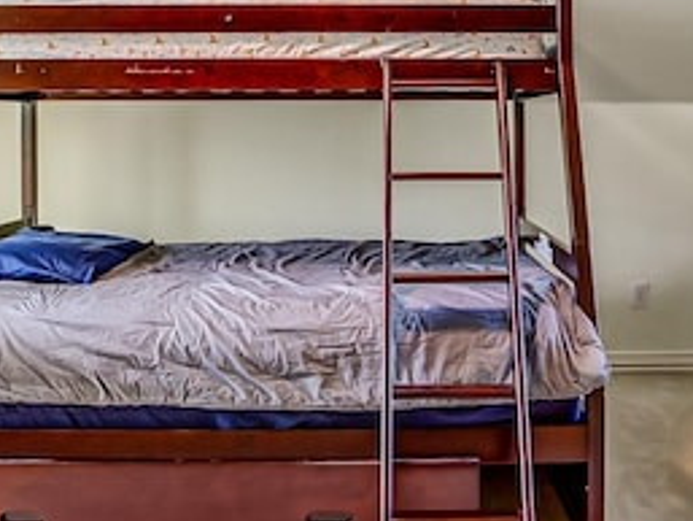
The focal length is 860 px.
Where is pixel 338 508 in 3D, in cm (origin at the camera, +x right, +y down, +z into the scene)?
(-3, 65, 239)

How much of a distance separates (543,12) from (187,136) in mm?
2023

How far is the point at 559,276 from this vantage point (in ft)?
8.52

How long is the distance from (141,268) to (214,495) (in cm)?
84

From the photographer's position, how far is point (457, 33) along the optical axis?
8.09ft

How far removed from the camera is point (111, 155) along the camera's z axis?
398cm

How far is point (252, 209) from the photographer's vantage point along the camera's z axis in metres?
4.05

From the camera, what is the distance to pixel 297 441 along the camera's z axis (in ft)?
7.81

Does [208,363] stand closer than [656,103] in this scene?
Yes

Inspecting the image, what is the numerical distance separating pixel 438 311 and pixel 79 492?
1076mm

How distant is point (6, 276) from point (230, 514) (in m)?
0.93

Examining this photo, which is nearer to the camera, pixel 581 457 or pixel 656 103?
pixel 581 457

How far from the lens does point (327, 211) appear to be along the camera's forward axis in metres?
4.07

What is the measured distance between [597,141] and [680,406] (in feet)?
4.05

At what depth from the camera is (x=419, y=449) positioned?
240 centimetres

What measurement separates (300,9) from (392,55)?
0.30 metres

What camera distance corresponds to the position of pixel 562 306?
7.94ft

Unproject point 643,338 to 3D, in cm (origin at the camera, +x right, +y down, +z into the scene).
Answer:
(141, 36, 431)

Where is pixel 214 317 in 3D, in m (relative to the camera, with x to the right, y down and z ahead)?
(-0.36, 0.15, 2.35)

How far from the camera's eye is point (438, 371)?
2.35 m

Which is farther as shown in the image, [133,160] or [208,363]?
[133,160]
